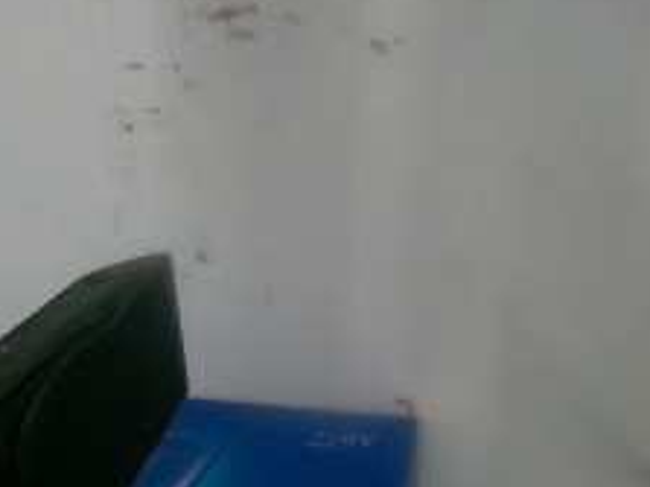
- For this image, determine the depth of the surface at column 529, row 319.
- About 0.317 m.
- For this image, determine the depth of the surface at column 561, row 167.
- About 0.295 m.
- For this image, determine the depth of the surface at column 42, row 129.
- About 0.354 m.
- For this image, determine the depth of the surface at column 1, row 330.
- About 0.393 m.
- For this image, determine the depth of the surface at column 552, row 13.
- About 0.280 m.
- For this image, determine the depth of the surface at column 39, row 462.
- About 0.067 m.
